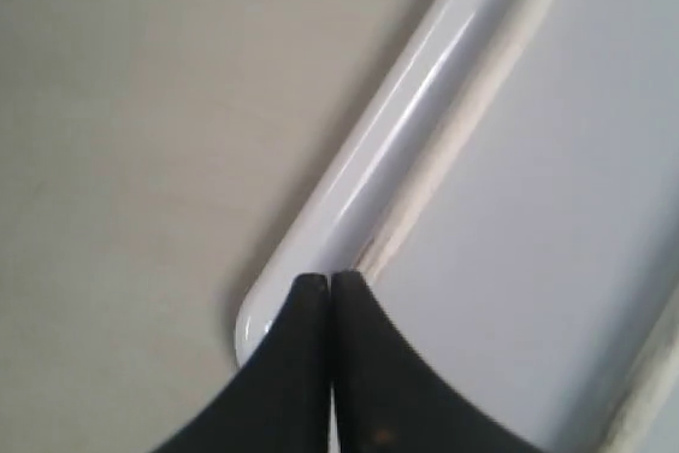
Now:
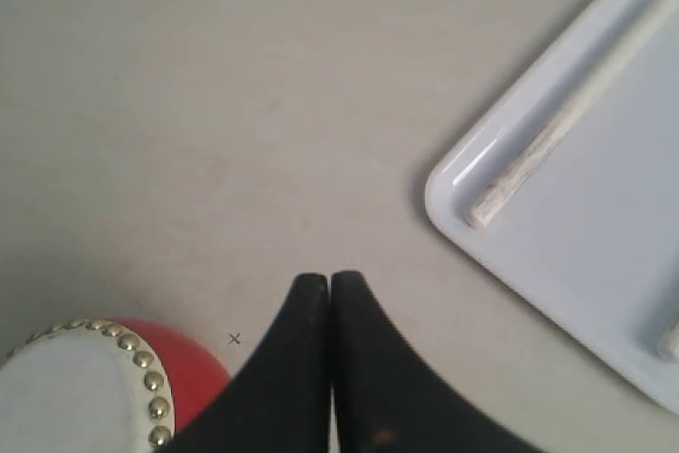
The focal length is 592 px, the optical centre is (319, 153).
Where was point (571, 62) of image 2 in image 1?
[405, 114]
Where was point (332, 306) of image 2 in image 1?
on the gripper
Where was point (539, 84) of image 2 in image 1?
[366, 156]
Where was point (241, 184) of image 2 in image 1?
[16, 316]
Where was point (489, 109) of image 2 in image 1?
[306, 192]
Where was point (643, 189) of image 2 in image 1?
[504, 321]
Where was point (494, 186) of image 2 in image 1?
hidden
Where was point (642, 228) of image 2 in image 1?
[504, 380]
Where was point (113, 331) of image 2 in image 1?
out of view
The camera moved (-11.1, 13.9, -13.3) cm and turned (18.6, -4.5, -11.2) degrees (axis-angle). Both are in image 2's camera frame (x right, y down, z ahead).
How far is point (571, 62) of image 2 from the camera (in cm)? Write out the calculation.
Same point in image 1: (405, 114)
Lens distortion: small
Corrected for the turn = (405, 114) rotated by (-18.6, 4.5, 11.2) degrees = (444, 333)
Shift in y = 333 - 62 = 271 px
Pixels from centre = 333 - 153 = 180 px
Depth = (focal length * move down - pixels from centre * move ahead) / shift = (592 * 13.9 - 180 * (-13.3)) / 271 = (8228.8 - (-2394)) / 271 = 10622.8 / 271 = 39.2 cm
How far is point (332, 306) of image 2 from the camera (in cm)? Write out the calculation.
Same point in image 1: it moves with the camera, so can't triangulate
Depth: about 10.1 cm
